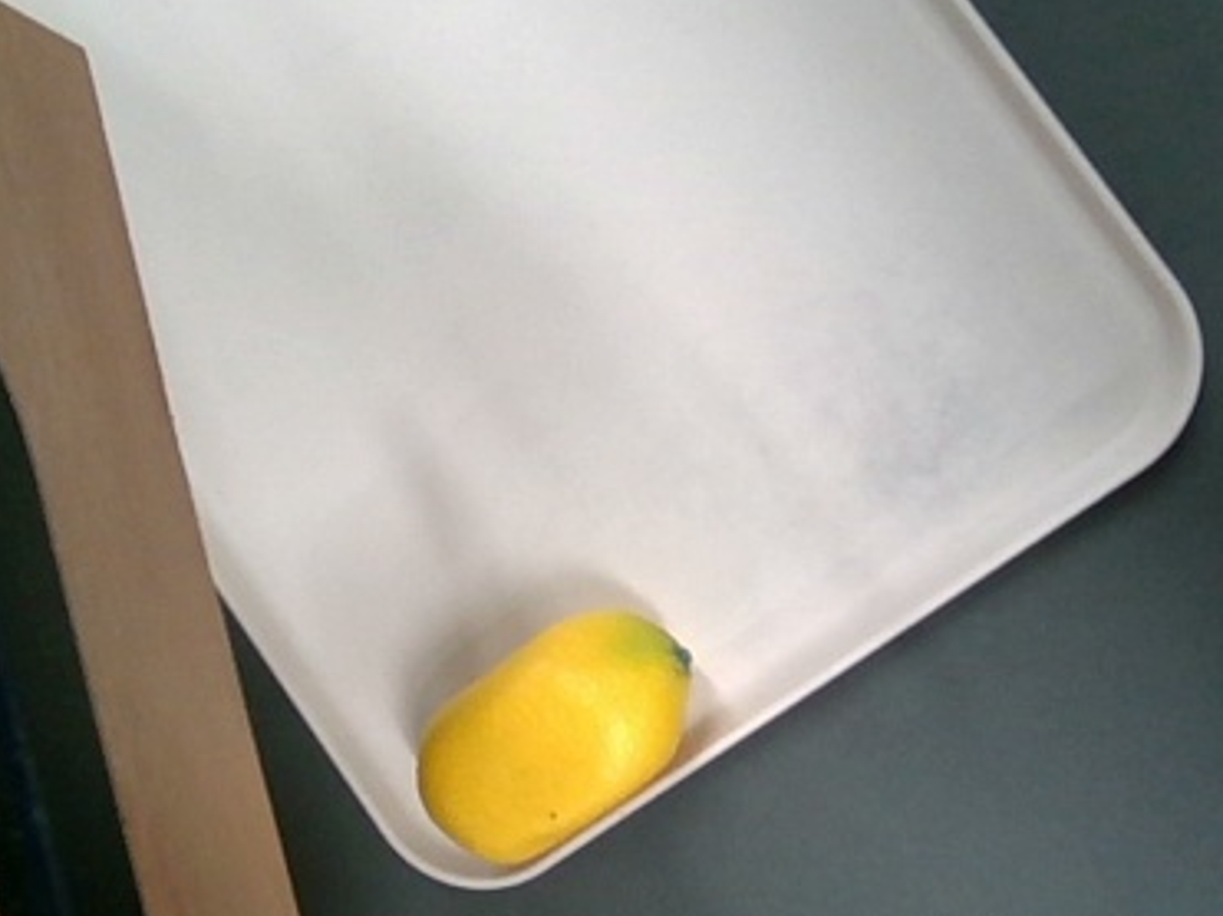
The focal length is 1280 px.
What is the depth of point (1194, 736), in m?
0.341
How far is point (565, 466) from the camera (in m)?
0.366
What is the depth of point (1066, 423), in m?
0.341
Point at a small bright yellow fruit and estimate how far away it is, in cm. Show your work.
Location: (562, 733)
Edge pixels: (436, 821), (680, 647)
Size in pixels = √((680 - 436)² + (821 - 647)²) = 300 px
True size ≈ 8.0 cm
Distance = focal length × true size / size in pixels = 1280 × 8.0 / 300 = 34.1 cm
